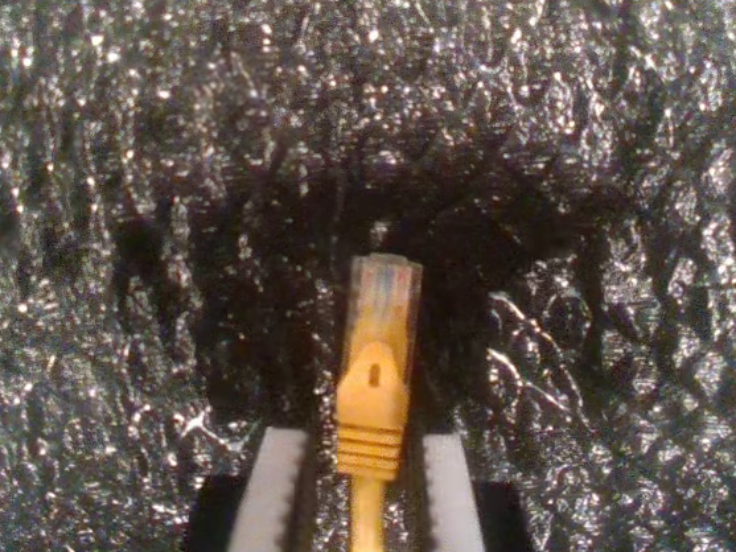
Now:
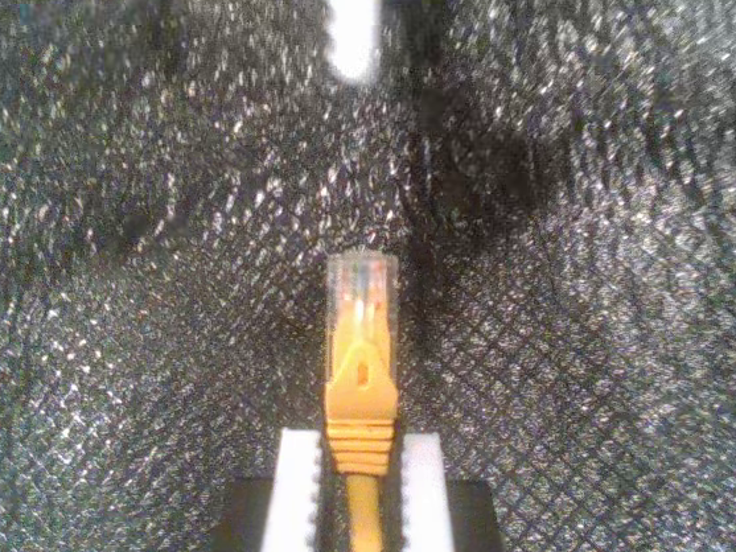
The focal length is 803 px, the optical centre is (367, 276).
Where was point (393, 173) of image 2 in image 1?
out of view
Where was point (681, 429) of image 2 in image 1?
out of view
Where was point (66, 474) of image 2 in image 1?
out of view
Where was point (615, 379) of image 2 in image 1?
out of view
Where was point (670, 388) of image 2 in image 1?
out of view
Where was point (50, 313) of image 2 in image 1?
out of view
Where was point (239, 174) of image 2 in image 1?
out of view
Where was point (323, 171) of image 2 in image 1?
out of view
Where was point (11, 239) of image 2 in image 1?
out of view
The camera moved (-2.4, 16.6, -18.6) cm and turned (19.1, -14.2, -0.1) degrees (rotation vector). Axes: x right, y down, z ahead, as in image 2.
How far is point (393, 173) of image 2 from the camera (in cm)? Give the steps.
Match in image 1: out of view, so can't triangulate
Estimated depth ≈ 32.1 cm
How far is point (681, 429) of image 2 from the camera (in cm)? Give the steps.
Match in image 1: out of view, so can't triangulate
Estimated depth ≈ 30.2 cm
